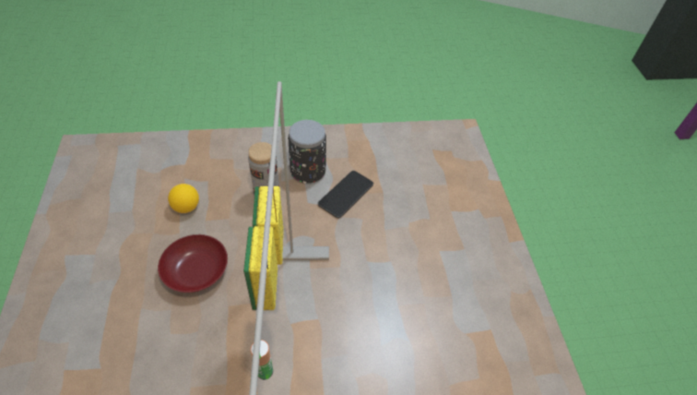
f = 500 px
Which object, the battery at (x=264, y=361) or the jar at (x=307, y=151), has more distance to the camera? The jar
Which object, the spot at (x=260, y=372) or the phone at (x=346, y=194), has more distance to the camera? The phone at (x=346, y=194)
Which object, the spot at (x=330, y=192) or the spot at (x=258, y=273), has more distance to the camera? The spot at (x=330, y=192)
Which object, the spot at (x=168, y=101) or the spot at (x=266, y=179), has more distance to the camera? The spot at (x=168, y=101)
